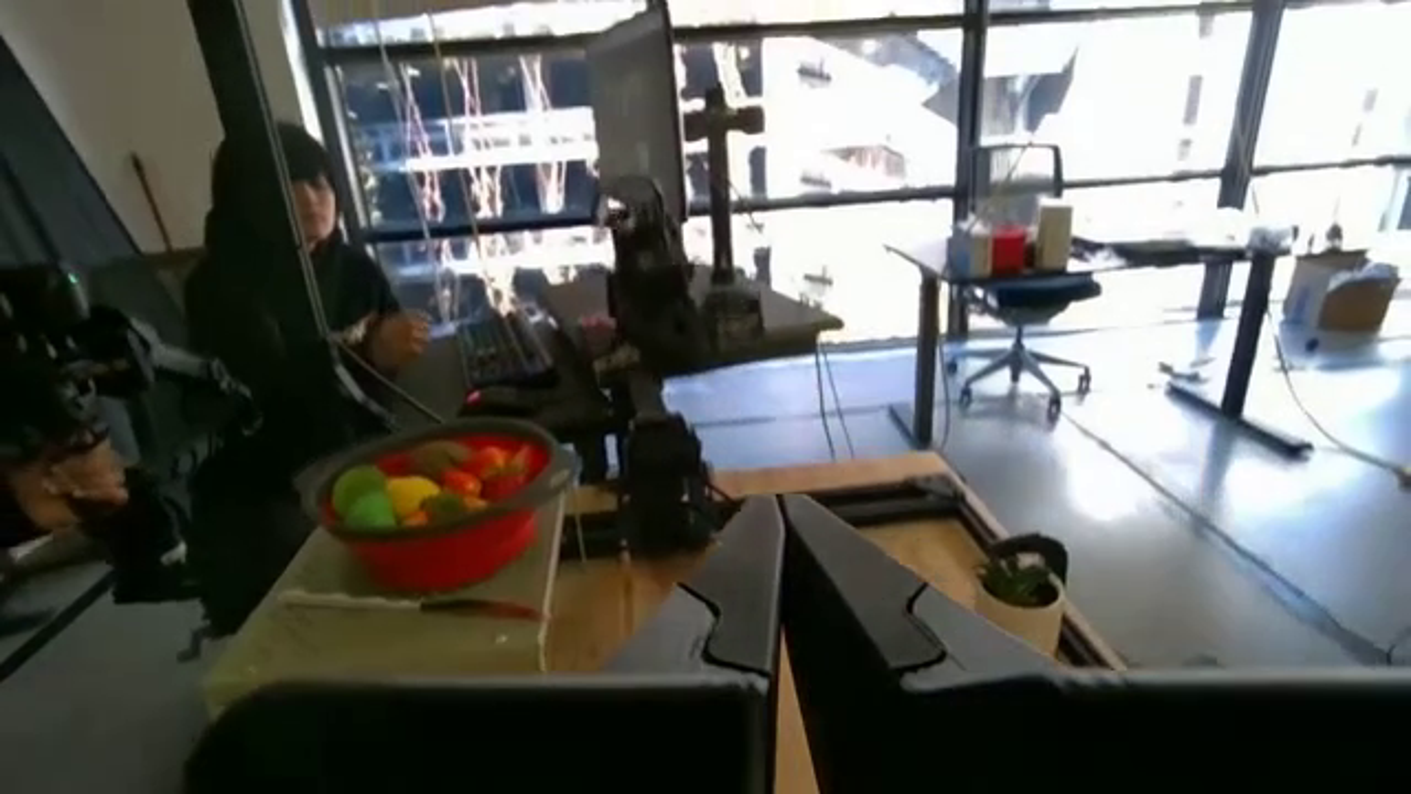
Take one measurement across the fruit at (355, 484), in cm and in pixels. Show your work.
Actual span: about 4.3 cm
Opposite edges: (331, 501), (379, 470)
Apparent span = sqrt((379 - 331)^2 + (501 - 470)^2) = 57 px
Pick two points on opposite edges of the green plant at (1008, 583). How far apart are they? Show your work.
Actual span: about 6.4 cm
Opposite edges: (982, 583), (1052, 583)
Apparent span = 1052 - 982 = 70 px
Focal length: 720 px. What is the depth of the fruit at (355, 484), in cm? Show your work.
Depth = focal length * actual span / apparent span = 720 * 4.3 / 57 = 54.3 cm
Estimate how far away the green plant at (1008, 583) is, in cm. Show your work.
Depth = focal length * actual span / apparent span = 720 * 6.4 / 70 = 65.8 cm
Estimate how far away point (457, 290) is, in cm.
383.0
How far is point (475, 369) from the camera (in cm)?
129.0
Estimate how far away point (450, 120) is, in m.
3.59
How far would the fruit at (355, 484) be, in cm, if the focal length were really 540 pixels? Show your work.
Depth = focal length * actual span / apparent span = 540 * 4.3 / 57 = 40.7 cm
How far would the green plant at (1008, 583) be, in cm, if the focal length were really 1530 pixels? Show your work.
Depth = focal length * actual span / apparent span = 1530 * 6.4 / 70 = 139.9 cm
